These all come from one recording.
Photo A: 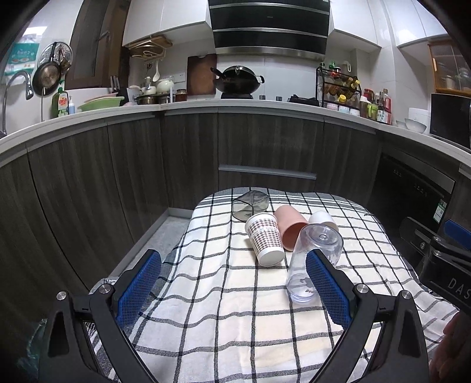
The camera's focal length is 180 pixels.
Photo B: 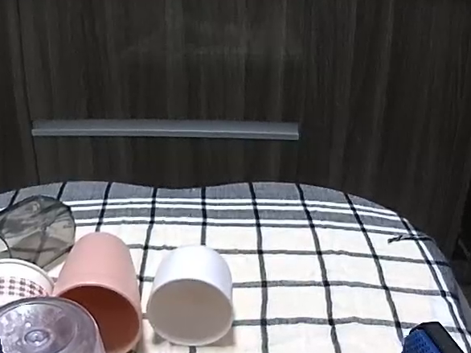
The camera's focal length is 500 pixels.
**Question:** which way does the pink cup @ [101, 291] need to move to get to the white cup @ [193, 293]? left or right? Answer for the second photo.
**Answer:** right

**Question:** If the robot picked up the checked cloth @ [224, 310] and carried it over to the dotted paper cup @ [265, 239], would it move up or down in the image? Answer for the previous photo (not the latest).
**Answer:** up

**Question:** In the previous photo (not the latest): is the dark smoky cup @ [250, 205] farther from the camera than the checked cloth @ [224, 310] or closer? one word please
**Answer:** farther

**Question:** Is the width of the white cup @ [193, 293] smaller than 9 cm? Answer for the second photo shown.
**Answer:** yes

